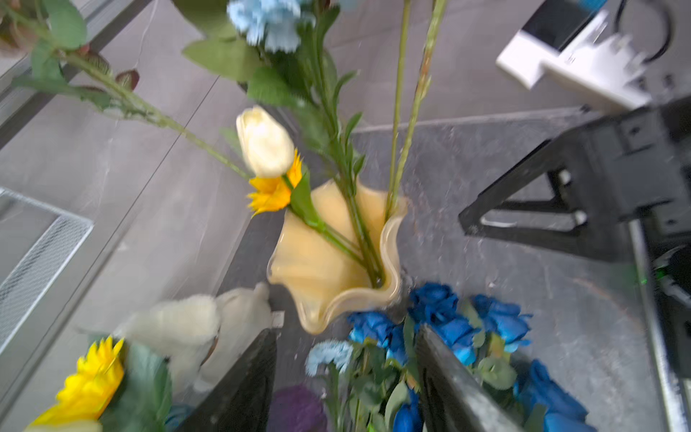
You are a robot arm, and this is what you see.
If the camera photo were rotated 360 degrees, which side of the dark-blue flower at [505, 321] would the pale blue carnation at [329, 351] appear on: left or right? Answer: Left
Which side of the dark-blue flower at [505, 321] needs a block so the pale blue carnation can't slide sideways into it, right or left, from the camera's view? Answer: Left
